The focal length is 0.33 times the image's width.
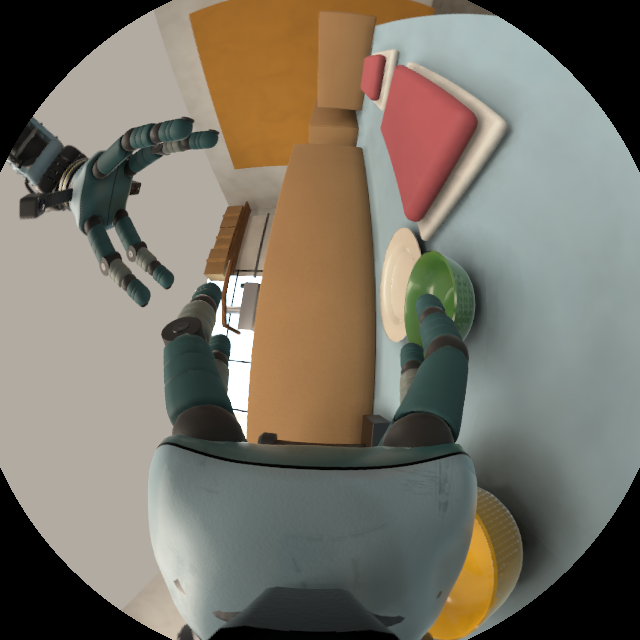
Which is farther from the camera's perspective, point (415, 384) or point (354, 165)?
point (354, 165)

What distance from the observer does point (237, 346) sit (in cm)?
309.0

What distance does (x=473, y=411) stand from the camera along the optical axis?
0.436 feet

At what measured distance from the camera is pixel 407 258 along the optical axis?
0.294 metres

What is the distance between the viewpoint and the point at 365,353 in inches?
18.00

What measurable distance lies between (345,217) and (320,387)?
0.452m

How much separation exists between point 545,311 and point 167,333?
7.51 inches

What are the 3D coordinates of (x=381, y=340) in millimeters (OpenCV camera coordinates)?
(129, 43, 430)

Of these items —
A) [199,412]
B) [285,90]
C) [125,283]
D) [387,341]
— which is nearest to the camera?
[199,412]

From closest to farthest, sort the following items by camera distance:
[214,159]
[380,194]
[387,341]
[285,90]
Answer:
[387,341] < [380,194] < [285,90] < [214,159]

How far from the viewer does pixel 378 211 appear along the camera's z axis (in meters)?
0.476

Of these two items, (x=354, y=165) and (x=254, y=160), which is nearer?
(x=354, y=165)

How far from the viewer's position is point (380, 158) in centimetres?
42.5

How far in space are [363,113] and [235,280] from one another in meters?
3.215

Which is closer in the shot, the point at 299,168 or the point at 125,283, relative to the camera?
the point at 125,283

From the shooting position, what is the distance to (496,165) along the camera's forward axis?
9.4 centimetres

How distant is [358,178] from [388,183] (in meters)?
0.277

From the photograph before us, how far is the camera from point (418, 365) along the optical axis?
11.5 cm

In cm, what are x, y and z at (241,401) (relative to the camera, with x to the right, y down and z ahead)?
(-118.1, 122.6, 288.6)

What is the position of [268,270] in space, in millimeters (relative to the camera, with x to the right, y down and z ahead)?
(-126, -122, 502)

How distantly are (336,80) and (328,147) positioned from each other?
347 mm

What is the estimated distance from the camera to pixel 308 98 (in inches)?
62.37

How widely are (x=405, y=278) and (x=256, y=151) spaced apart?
11.322ft
